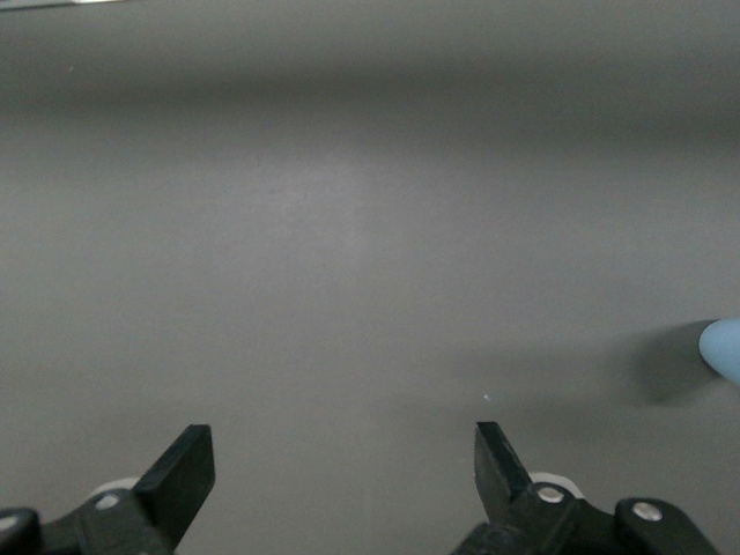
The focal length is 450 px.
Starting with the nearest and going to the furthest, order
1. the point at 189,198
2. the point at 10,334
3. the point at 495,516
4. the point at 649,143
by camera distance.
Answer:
1. the point at 495,516
2. the point at 649,143
3. the point at 189,198
4. the point at 10,334

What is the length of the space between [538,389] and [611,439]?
3.79 inches

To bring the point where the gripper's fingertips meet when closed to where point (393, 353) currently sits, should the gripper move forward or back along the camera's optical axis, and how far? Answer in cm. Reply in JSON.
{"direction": "forward", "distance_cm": 34.5}

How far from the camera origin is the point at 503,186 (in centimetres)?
48.6

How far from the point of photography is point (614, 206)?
0.474 m

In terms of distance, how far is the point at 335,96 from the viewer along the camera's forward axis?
501 mm

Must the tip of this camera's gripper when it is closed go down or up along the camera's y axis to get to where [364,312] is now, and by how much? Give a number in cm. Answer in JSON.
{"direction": "up", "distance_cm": 2.8}

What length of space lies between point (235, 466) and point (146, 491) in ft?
1.543

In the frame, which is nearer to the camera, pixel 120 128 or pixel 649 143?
pixel 649 143

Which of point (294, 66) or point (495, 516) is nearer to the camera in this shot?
point (495, 516)

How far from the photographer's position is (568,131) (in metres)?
0.475

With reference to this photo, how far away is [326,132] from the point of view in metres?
0.504

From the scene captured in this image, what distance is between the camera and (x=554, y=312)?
487mm

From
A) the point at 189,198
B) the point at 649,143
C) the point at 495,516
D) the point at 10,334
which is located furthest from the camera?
the point at 10,334

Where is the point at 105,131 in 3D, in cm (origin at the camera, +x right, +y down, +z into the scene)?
(-32.2, -18.2, 53.4)

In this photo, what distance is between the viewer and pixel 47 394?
1.848 ft

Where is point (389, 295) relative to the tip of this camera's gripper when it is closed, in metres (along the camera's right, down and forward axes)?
(0.028, -0.048, 0.342)

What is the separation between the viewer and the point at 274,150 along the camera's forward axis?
51.2 centimetres

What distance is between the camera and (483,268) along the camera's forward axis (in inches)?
19.41

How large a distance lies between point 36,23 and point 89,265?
0.295 meters

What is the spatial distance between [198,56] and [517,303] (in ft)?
1.514

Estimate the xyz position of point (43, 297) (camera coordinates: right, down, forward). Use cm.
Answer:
(-41.4, 1.9, 55.6)

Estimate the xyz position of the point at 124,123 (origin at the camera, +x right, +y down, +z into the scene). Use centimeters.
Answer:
(-29.8, -19.0, 53.1)

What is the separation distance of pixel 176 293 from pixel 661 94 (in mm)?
581

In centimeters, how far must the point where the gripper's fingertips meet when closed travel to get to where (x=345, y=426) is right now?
37.3

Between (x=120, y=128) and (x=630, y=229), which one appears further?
(x=120, y=128)

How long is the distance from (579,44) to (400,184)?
0.779 feet
